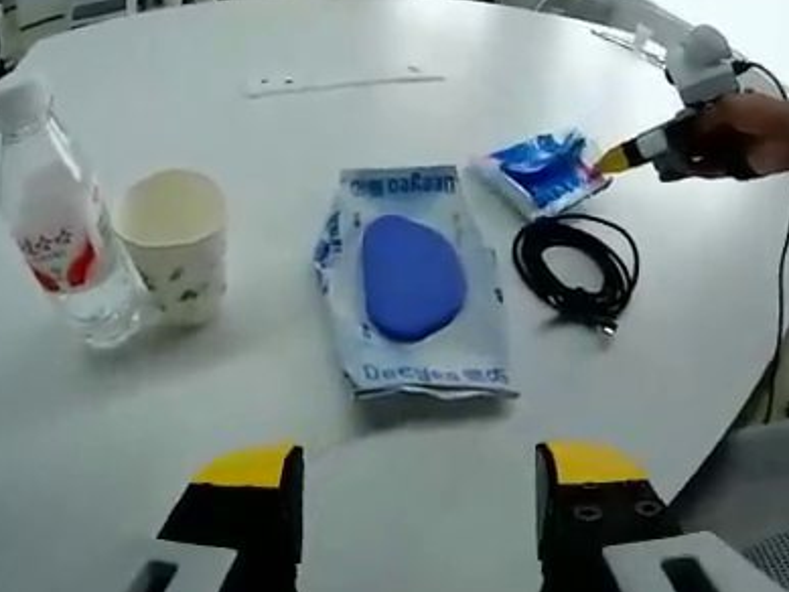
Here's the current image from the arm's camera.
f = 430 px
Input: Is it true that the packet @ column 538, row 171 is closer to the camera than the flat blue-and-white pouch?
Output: no
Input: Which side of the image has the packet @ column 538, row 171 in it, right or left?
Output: right
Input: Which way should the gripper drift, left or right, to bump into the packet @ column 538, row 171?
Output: right
